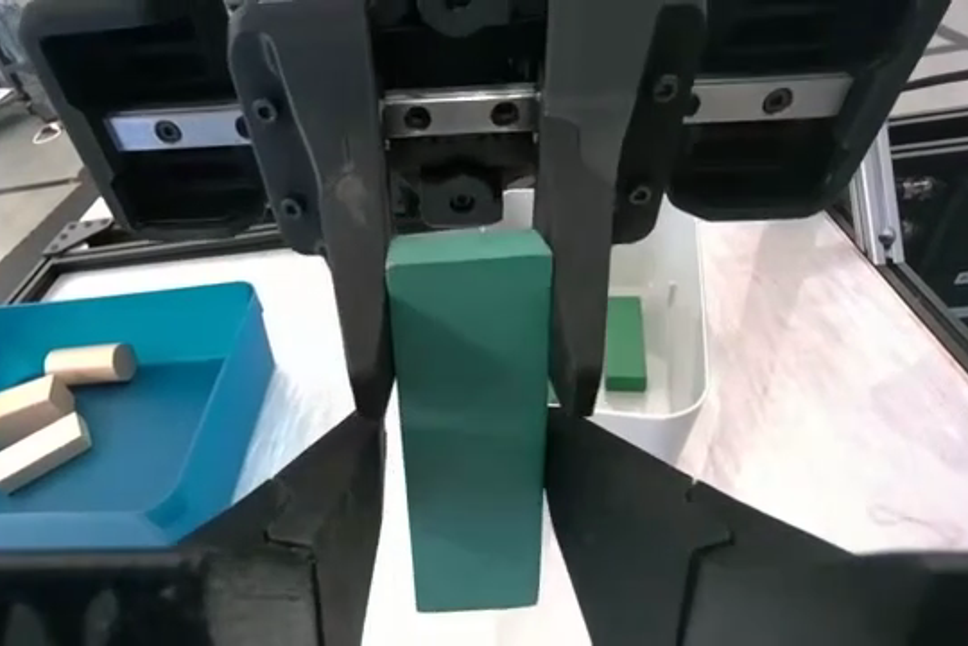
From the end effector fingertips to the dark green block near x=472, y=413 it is 1.1 cm.
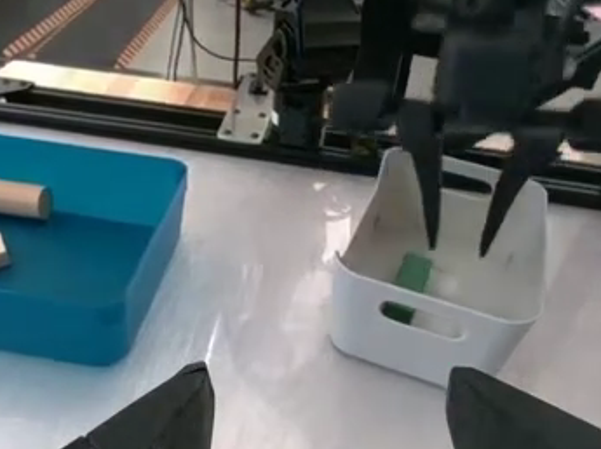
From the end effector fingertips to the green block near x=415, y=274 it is 38.6 cm.
